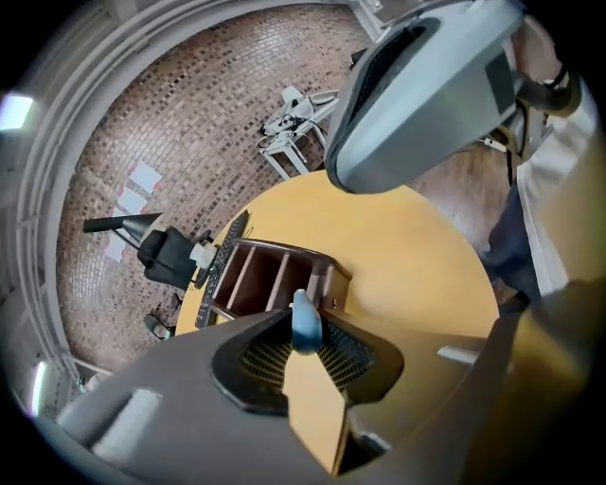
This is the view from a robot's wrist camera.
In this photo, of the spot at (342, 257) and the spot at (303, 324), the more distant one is the spot at (342, 257).
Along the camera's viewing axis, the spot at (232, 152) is 130.7 centimeters out.
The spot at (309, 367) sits 16.7 centimeters from the camera.
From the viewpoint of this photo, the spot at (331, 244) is 26.0 centimeters away.
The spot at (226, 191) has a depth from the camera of 145.6 centimeters.
